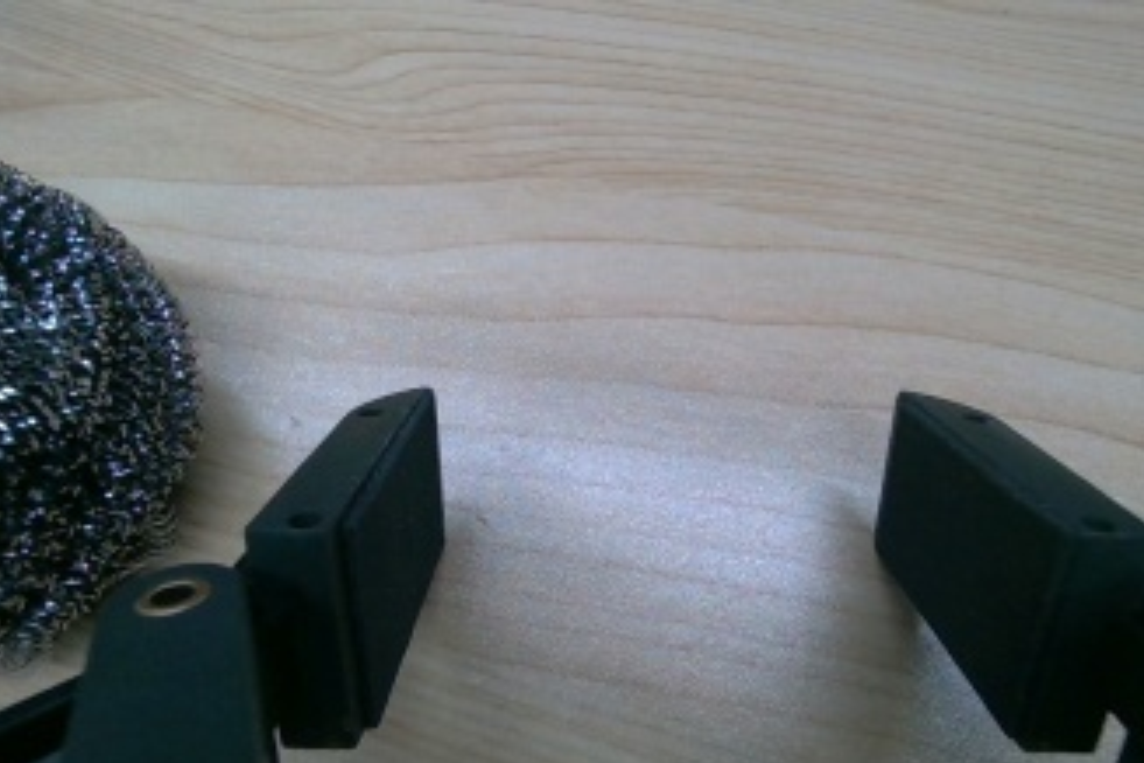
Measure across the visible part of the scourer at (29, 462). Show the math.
Physical span ≈ 5.8 cm
Endpoints: (29, 180), (29, 656)
Span in pixels = 656 - 180 = 476 px
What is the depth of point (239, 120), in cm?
14.7
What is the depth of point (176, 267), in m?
0.130
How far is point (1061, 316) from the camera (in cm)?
12.6
